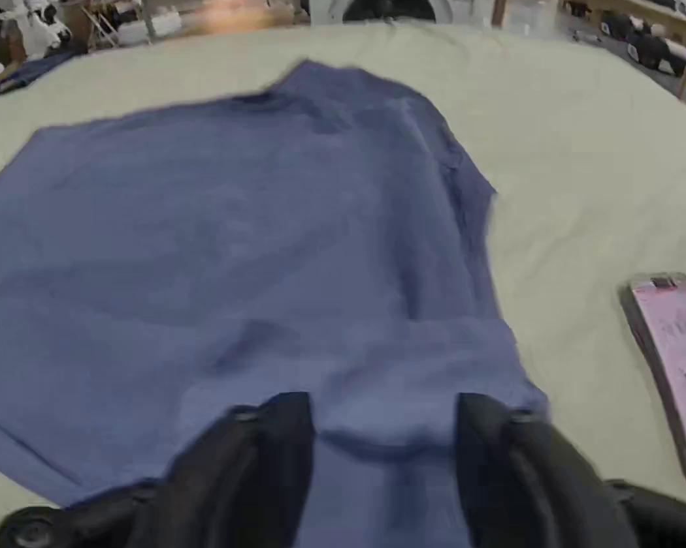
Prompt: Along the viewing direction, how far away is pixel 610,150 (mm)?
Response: Roughly 342 millimetres.

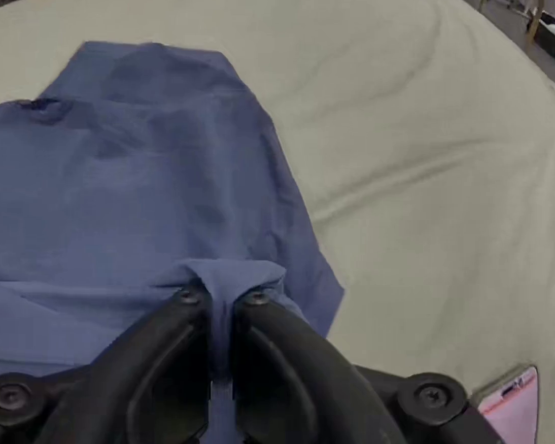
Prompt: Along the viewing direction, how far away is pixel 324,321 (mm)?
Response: Roughly 172 millimetres.

